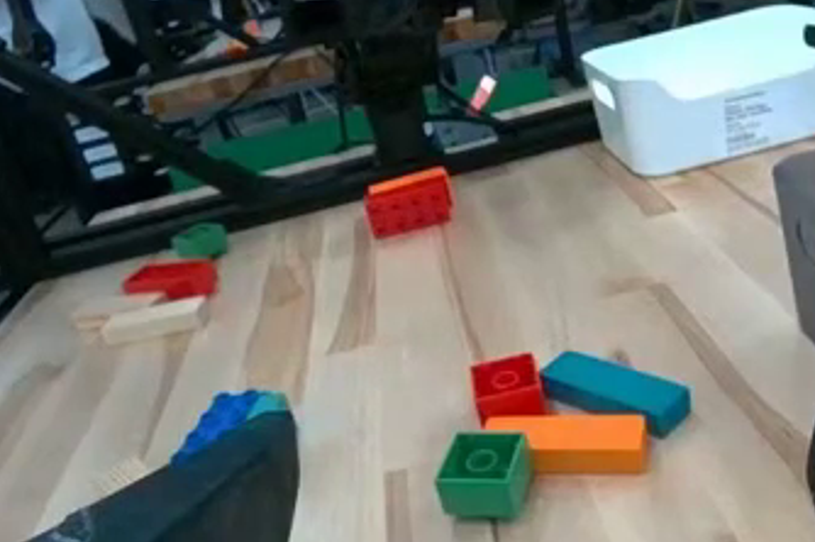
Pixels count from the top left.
If an object at the centre and the blue block @ (589, 382) were listed from left to right, would the blue block @ (589, 382) be listed before or after the centre object?

after

If the picture were mirrored top-to-bottom, would the blue block @ (589, 382) then sit nearer the top edge than the small green cube @ (486, 469)?

no

